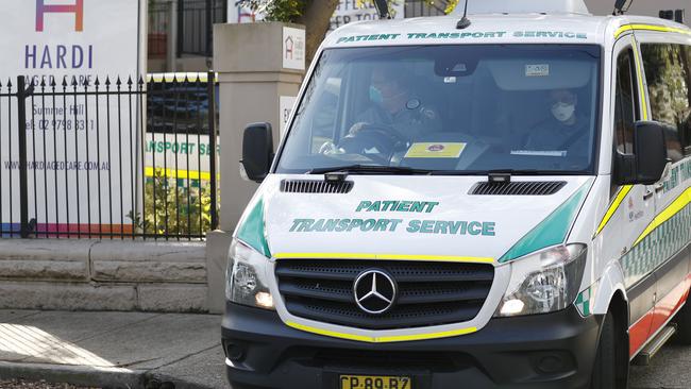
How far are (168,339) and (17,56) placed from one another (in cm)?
393

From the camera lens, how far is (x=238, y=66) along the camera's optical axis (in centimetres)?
1021

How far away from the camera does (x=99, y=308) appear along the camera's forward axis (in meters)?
10.5

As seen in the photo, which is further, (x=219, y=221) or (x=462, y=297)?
(x=219, y=221)

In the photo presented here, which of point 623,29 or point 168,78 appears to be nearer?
point 623,29

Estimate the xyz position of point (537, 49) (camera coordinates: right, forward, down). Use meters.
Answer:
(1.05, 6.95, -0.79)

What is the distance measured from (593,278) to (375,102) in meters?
1.74

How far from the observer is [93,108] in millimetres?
11406

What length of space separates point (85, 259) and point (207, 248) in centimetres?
108

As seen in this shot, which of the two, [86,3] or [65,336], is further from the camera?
[86,3]

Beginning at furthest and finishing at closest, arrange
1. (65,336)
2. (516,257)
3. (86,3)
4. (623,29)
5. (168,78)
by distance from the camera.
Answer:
1. (168,78)
2. (86,3)
3. (65,336)
4. (623,29)
5. (516,257)

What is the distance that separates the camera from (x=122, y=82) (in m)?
11.5

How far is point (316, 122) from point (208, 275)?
3325 mm

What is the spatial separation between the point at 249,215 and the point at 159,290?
3954mm

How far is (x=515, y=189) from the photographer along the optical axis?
6.21 meters

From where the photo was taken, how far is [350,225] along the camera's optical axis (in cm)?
605

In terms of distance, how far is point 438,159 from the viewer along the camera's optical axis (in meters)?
6.59

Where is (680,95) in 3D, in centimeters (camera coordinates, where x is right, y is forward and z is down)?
(227, 862, -67)

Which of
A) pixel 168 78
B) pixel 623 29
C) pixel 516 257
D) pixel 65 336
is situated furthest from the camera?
pixel 168 78

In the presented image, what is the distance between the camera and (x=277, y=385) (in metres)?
5.97

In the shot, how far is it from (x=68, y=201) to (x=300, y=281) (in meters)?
5.70

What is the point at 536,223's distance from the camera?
588 centimetres

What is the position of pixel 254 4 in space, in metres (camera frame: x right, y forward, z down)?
(-0.92, 12.89, -1.92)
